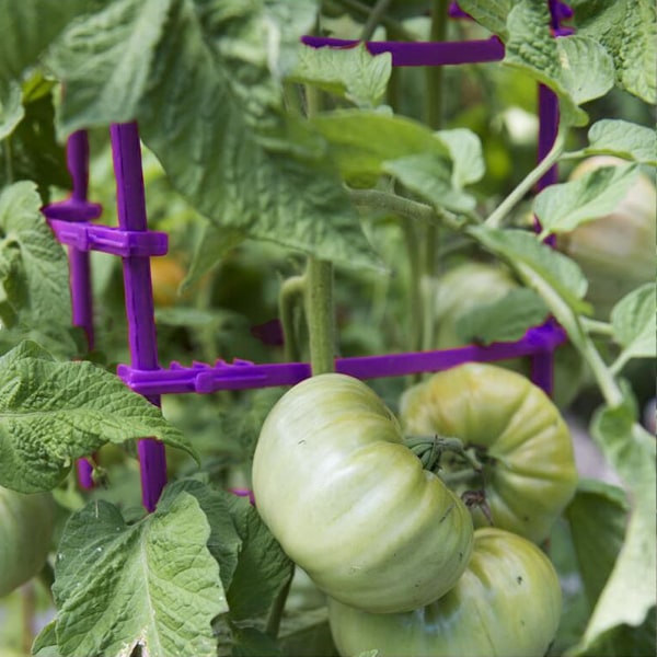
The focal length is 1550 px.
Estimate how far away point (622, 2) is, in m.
0.614
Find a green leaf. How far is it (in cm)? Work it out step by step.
Location: (136, 584)
Edge pixels: (53, 590), (217, 577)
Size in the image = √((217 - 53)² + (590 - 577)²) = 165 px
Physical size ≈ 6.3 cm
Distance = focal length · physical size / size in the image = 1550 · 6.3 / 165 = 59.2 cm
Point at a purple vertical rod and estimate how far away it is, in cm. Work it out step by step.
Location: (139, 296)
Edge pixels: (123, 125), (152, 509)
Size in the image = √((152 - 123)² + (509 - 125)²) = 385 px
Physical size ≈ 16.0 cm
Distance = focal length · physical size / size in the image = 1550 · 16.0 / 385 = 64.4 cm
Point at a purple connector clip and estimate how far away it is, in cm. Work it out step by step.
Location: (347, 367)
Edge pixels: (127, 383), (564, 341)
Size in the image = √((564 - 127)² + (383 - 341)²) = 439 px
Physical size ≈ 19.4 cm
Distance = focal length · physical size / size in the image = 1550 · 19.4 / 439 = 68.5 cm
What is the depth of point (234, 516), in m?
0.650
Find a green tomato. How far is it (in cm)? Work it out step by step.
Location: (356, 498)
Edge pixels: (279, 400), (433, 599)
Size in the image = √((433 - 279)² + (599 - 400)²) = 252 px
Physical size ≈ 9.7 cm
Distance = focal length · physical size / size in the image = 1550 · 9.7 / 252 = 59.7 cm
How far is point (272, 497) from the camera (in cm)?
60.6
